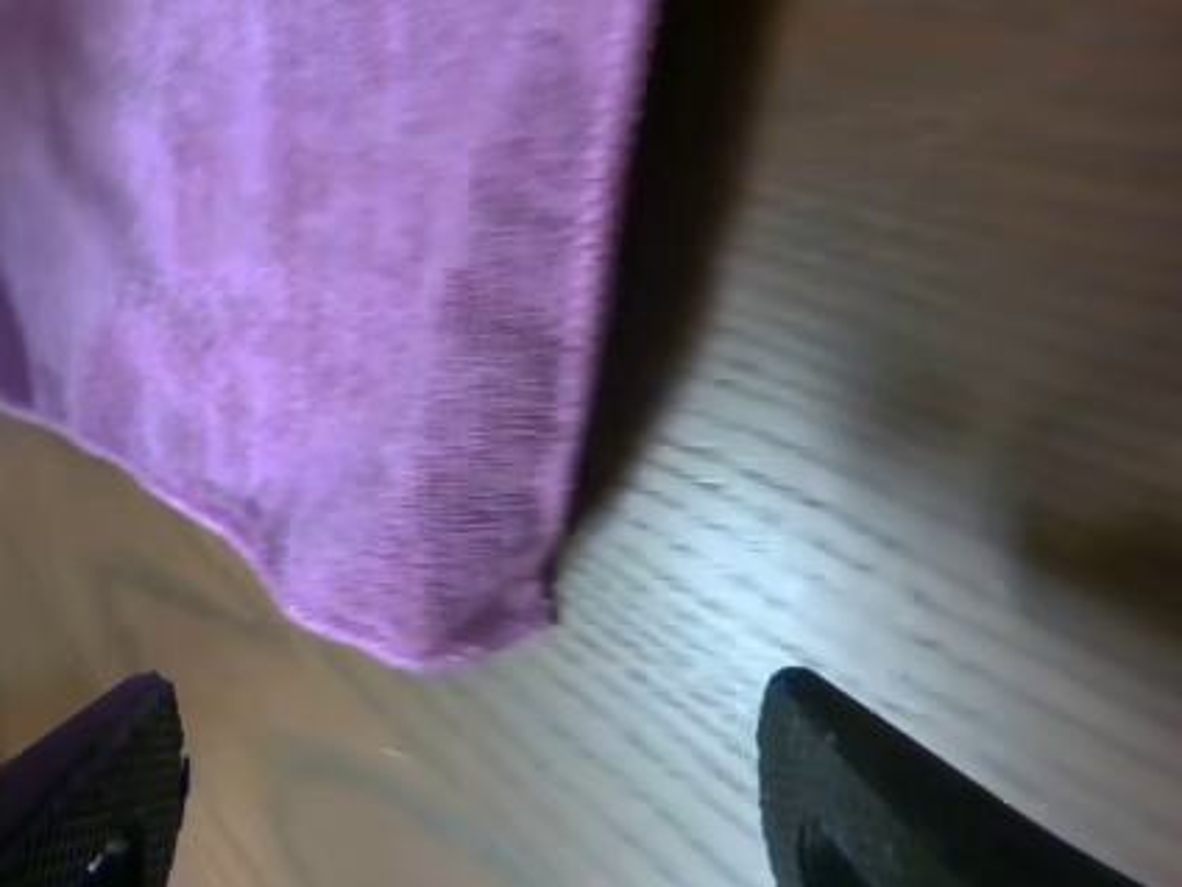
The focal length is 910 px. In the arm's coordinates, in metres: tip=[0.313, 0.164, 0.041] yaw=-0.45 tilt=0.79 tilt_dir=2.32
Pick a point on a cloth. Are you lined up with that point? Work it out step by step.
Cloth: pixel (249, 258)
Spot straight below the gripper: (717, 597)
Error right in the image ≈ -0.115 m
Error up in the image ≈ 0.050 m
Image right, in the arm's axes = (cos(yaw), sin(yaw)) = (cos(-0.45), sin(-0.45)) = (0.900, -0.435)
Image up, in the arm's axes = (-sin(yaw), cos(yaw)) = (0.435, 0.900)
Move = error right × image right + error up × image up = -0.115 × (0.900, -0.435) + 0.050 × (0.435, 0.900) = (-0.082, 0.095) m
Goal = tip + move = (0.313, 0.164) + (-0.082, 0.095) = (0.231, 0.259) m
Length of the move = √((-0.082)² + 0.095²) = 0.125 m
Lined up (within 0.02 m)? 0.125 ≥ 0.02, so no
